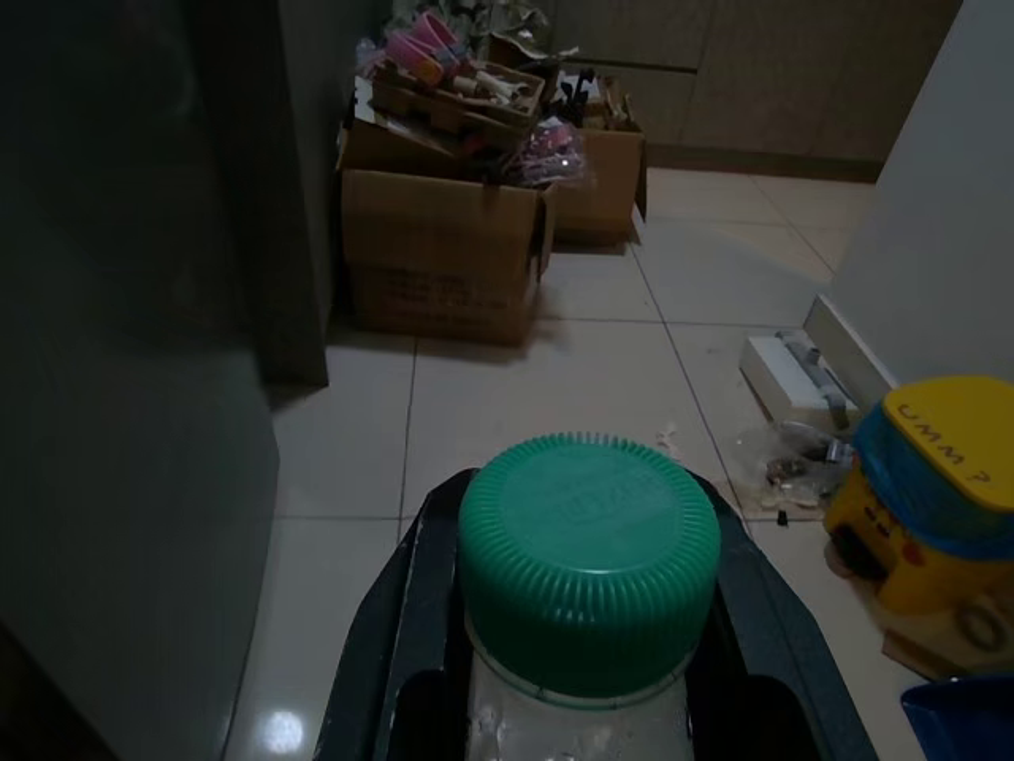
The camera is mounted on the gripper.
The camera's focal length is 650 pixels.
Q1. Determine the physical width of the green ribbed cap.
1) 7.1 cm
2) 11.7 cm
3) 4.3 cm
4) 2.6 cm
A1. 4)

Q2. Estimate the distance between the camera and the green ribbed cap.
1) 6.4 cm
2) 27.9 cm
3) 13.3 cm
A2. 1)

